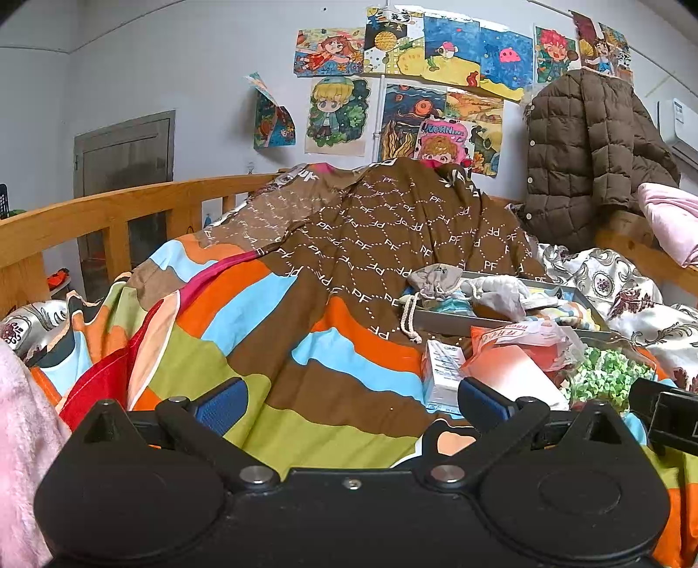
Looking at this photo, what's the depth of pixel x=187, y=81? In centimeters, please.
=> Maybe 120.2 centimetres.
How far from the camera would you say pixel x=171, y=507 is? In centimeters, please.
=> The depth is 4.4 centimetres.
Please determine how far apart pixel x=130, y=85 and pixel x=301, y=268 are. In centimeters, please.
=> Around 180.5 centimetres.
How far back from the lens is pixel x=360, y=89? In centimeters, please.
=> 118.0 centimetres, roughly.
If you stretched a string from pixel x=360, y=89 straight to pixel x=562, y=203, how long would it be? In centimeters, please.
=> They're about 92.7 centimetres apart.
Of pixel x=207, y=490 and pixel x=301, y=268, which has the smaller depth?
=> Pixel x=207, y=490, I think.
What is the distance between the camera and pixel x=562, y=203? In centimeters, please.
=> Roughly 85.9 centimetres from the viewpoint.
